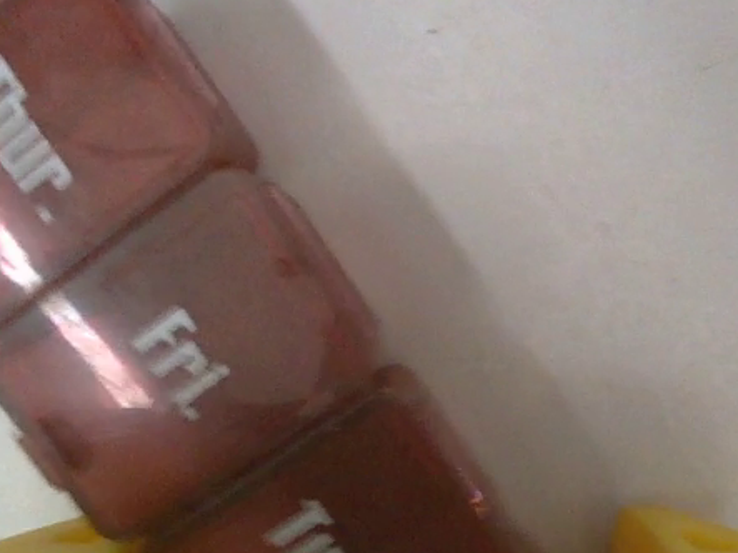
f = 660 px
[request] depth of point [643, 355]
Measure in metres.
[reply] Approx. 0.09 m.
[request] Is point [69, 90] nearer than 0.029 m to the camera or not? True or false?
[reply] False.
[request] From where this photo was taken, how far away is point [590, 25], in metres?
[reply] Approx. 0.09 m.
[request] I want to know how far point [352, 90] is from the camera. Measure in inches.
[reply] Approx. 4 in.
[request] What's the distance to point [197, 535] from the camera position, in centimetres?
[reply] Approx. 7 cm.
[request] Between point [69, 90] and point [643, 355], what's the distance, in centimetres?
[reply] Approx. 8 cm.
